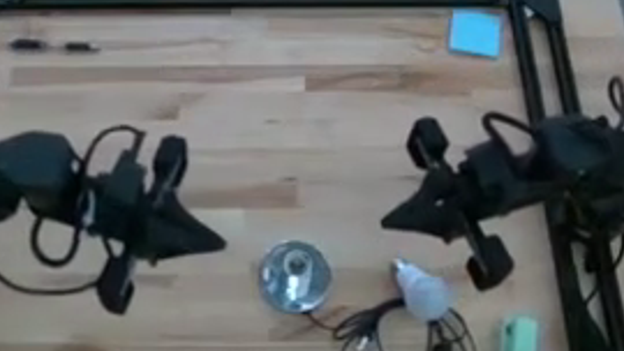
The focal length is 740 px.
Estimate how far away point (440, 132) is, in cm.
79.5
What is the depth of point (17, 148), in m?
0.694
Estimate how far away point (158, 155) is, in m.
0.775
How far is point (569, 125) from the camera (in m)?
0.718
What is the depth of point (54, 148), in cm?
69.0
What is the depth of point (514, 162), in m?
0.782
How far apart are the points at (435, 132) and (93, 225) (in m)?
0.374
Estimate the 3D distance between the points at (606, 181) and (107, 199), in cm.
51.9
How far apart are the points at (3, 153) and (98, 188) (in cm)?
10.5
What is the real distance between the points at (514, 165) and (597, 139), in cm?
9.1
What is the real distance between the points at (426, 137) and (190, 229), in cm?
27.1
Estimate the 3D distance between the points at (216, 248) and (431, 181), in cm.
23.6
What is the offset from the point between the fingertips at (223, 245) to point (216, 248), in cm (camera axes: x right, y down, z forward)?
-0.7, 0.1, -0.5
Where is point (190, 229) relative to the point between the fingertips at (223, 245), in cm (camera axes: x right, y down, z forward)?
-3.3, -1.6, 0.2
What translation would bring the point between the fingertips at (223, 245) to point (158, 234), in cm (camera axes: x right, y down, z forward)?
-6.4, -1.5, -1.9
